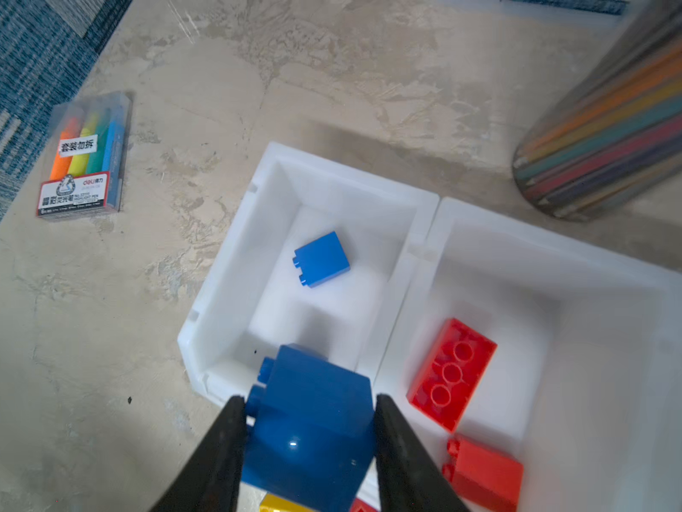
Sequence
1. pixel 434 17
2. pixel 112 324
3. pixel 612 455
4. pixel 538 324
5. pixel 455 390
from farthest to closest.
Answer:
pixel 434 17
pixel 112 324
pixel 538 324
pixel 455 390
pixel 612 455

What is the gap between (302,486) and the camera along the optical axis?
86mm

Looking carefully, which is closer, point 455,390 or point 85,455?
point 455,390

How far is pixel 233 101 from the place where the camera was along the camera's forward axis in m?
0.311

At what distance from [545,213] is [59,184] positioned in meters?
0.481

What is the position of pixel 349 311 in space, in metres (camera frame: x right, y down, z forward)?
(0.006, 0.044, 0.246)

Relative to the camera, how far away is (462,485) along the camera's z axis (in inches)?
7.92

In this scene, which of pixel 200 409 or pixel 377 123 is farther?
pixel 377 123

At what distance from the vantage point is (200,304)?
0.180m

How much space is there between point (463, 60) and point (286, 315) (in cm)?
28.4

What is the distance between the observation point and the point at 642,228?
244 mm

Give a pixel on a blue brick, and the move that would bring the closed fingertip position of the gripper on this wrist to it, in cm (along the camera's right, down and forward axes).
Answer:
[313,434], offset (0.3, -0.1, -1.1)

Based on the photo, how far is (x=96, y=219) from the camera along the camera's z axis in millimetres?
293

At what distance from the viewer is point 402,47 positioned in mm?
303

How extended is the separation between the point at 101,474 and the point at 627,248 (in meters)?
0.466

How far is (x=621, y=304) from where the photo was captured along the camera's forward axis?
0.176 m

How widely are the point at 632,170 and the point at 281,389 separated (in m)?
0.229

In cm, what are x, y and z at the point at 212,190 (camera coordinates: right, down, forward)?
(-13.7, -6.4, 28.9)

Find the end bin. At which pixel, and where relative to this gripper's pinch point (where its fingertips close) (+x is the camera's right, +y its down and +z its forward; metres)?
(242, 266), offset (-0.061, -0.042, 0.108)
